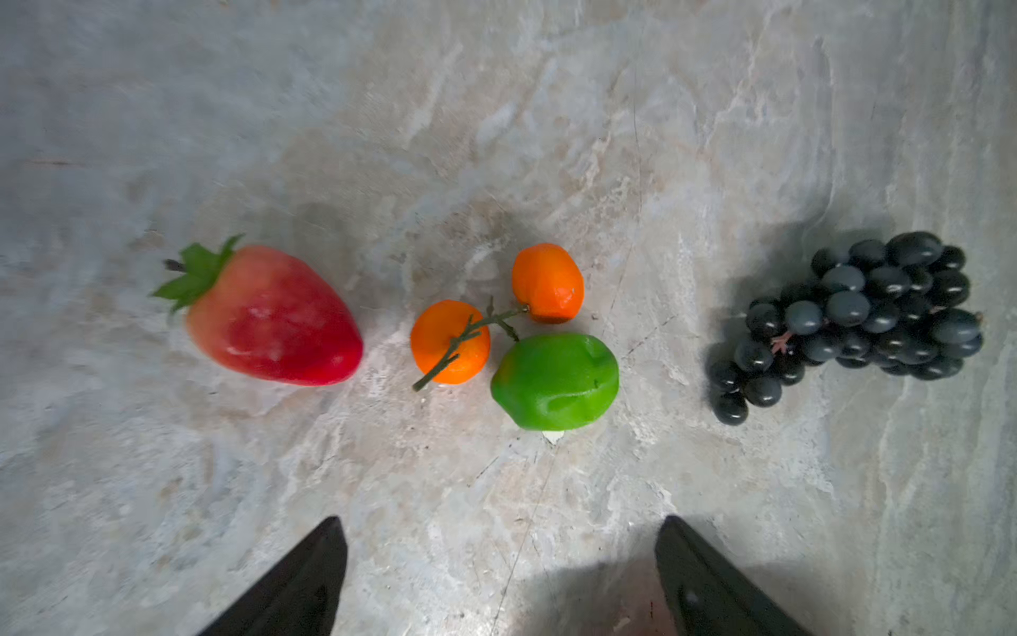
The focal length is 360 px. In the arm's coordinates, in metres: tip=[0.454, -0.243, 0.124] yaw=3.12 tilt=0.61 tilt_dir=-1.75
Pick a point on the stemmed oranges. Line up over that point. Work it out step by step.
Stemmed oranges: pixel (451, 341)
Spot straight below the gripper: (475, 449)
Gap right in the picture ≈ -0.014 m
Gap up in the picture ≈ 0.056 m
Picture right, in the arm's axes = (cos(yaw), sin(yaw)) = (cos(3.12), sin(3.12)) = (-1.000, 0.022)
Picture up, in the arm's axes = (-sin(yaw), cos(yaw)) = (-0.022, -1.000)
Move = gap right × picture right + gap up × picture up = -0.014 × (-1.000, 0.022) + 0.056 × (-0.022, -1.000) = (0.013, -0.056) m
Target = tip + move = (0.454, -0.243) + (0.013, -0.056) = (0.467, -0.299) m
Distance to move = √(0.013² + (-0.056)²) = 0.057 m
Lined up before the move (within 0.02 m)? 0.057 ≥ 0.02, so no
